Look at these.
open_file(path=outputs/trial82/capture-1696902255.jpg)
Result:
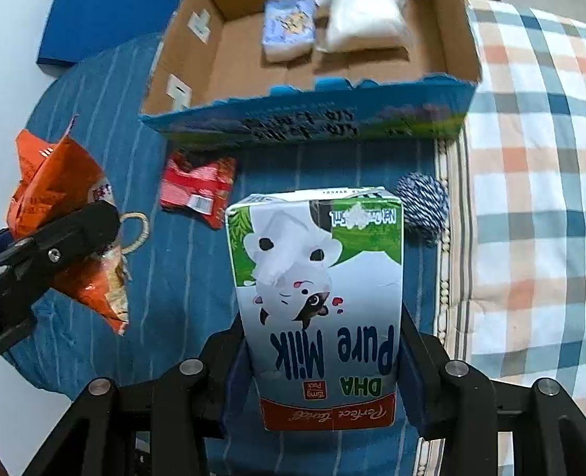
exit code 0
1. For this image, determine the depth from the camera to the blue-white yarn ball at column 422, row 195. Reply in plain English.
The picture puts the blue-white yarn ball at column 422, row 195 at a depth of 0.260 m.
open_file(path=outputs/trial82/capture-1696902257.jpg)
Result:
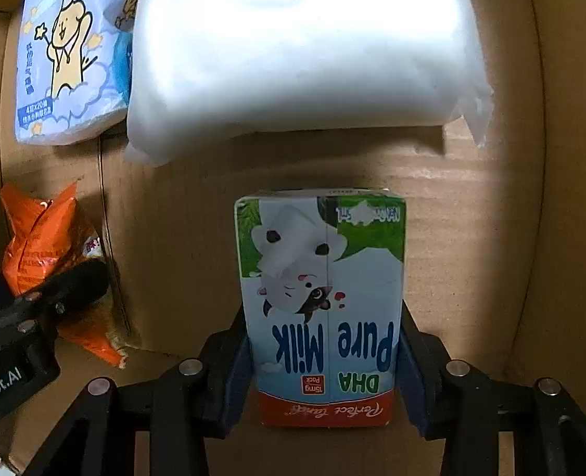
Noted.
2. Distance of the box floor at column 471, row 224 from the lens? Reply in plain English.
The box floor at column 471, row 224 appears at a camera distance of 0.108 m.
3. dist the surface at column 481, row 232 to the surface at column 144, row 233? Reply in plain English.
From the surface at column 481, row 232 to the surface at column 144, row 233 it is 0.140 m.
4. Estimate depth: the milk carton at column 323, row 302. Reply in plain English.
The range from the camera to the milk carton at column 323, row 302 is 0.088 m.
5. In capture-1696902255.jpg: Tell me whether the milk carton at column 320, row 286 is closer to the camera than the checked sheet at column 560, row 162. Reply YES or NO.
YES
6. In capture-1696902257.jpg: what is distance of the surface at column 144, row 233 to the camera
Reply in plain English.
From the lens, the surface at column 144, row 233 is about 0.132 m away.
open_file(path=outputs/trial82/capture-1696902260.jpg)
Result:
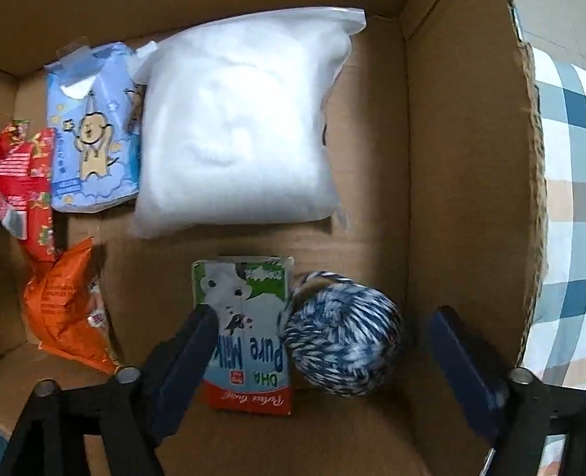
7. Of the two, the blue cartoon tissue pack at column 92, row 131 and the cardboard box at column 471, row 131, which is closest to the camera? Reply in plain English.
Checking the blue cartoon tissue pack at column 92, row 131 against the cardboard box at column 471, row 131, the one with less depth is the cardboard box.
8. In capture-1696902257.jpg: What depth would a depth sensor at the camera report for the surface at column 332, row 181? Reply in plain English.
The surface at column 332, row 181 is at a depth of 0.114 m.
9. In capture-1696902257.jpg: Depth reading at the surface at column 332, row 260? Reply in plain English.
Relative to the camera, the surface at column 332, row 260 sits at a depth of 0.085 m.
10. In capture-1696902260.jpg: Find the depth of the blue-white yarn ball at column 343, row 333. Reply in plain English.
The depth of the blue-white yarn ball at column 343, row 333 is 0.128 m.
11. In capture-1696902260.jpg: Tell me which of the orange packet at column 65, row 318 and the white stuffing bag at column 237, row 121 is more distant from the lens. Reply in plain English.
Comparing the orange packet at column 65, row 318 with the white stuffing bag at column 237, row 121, the object at greater depth is the orange packet.
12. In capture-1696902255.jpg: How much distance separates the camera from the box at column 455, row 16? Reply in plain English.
The distance between the lens and the box at column 455, row 16 is 0.234 m.
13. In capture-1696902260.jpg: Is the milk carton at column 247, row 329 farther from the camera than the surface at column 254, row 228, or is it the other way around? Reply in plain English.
Seen from the camera, of the milk carton at column 247, row 329 and the surface at column 254, row 228 the further one is the surface at column 254, row 228.
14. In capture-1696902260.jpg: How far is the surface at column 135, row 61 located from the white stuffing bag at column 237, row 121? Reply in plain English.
The distance of the surface at column 135, row 61 from the white stuffing bag at column 237, row 121 is about 0.084 m.
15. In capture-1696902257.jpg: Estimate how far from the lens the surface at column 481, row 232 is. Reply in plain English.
Along the camera's viewing axis, the surface at column 481, row 232 is 0.109 m out.
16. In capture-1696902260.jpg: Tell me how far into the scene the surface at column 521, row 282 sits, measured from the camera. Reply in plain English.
The camera sees the surface at column 521, row 282 at a depth of 0.076 m.
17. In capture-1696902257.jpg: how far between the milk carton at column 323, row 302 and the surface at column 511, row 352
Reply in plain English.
The Euclidean distance from the milk carton at column 323, row 302 to the surface at column 511, row 352 measures 0.108 m.
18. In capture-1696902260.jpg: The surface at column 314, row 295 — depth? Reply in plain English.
From the lens, the surface at column 314, row 295 is about 0.146 m away.
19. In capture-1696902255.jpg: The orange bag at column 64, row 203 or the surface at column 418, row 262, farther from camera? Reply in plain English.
Comparing the surface at column 418, row 262 and the orange bag at column 64, row 203, the more distant object is the surface at column 418, row 262.
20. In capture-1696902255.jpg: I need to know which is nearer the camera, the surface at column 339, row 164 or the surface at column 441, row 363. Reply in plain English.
From the camera's viewpoint, the closer of the surface at column 339, row 164 and the surface at column 441, row 363 is the surface at column 441, row 363.
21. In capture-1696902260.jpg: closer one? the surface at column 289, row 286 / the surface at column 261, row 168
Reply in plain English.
Between the surface at column 289, row 286 and the surface at column 261, row 168, the one closer to the camera is the surface at column 261, row 168.
